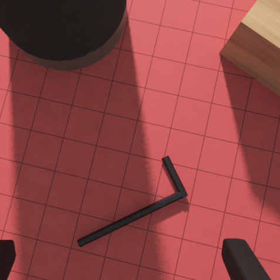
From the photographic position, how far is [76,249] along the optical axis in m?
0.160

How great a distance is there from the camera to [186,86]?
0.171 metres

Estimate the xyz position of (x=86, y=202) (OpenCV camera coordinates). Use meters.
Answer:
(-0.027, 0.031, 0.163)

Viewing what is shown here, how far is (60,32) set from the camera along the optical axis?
0.126m

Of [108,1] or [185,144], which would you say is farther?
[185,144]

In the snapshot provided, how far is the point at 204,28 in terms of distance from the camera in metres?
0.174

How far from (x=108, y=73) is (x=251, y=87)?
7.3 centimetres

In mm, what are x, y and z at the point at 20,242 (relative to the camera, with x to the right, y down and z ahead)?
(-59, 51, 160)

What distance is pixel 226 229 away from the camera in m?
0.163

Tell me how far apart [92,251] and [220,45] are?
0.122m

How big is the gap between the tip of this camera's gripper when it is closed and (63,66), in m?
0.097

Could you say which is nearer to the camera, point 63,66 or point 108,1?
point 108,1

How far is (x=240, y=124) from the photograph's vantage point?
0.169m

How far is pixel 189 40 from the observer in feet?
0.569

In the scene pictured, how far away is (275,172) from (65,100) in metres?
0.111

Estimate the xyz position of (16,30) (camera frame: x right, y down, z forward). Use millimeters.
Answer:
(-48, -42, 126)

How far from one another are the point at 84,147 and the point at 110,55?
5.0 cm

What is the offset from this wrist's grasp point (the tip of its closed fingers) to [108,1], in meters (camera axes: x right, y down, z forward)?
(-0.006, -0.088, 0.021)

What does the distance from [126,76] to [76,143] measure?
4.3 cm

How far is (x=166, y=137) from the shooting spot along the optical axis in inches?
6.60

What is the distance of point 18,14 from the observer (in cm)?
11.1

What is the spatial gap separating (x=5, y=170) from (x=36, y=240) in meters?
0.038

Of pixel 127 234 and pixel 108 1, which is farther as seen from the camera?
pixel 127 234

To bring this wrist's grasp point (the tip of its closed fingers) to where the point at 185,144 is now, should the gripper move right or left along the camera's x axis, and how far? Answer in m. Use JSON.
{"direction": "right", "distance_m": 0.030}
